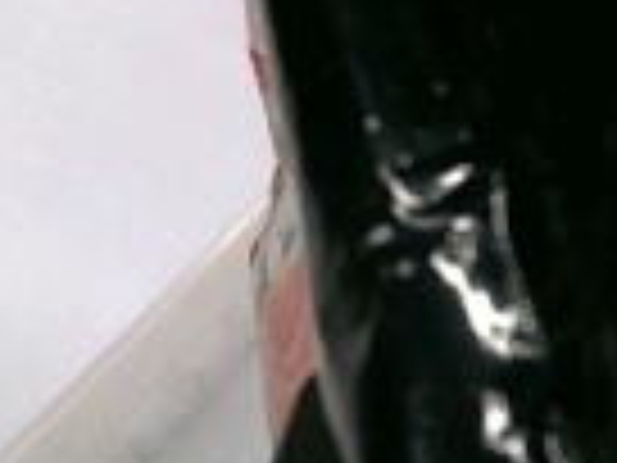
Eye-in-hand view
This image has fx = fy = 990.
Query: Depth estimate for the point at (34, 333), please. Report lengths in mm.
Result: about 313 mm
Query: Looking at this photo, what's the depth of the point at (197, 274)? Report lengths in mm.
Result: about 322 mm
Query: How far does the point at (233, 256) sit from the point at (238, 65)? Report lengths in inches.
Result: about 3.0 in
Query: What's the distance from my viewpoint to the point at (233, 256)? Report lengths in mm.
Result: about 326 mm
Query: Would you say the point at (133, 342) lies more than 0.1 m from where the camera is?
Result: yes
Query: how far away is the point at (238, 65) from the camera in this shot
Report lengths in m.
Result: about 0.361 m
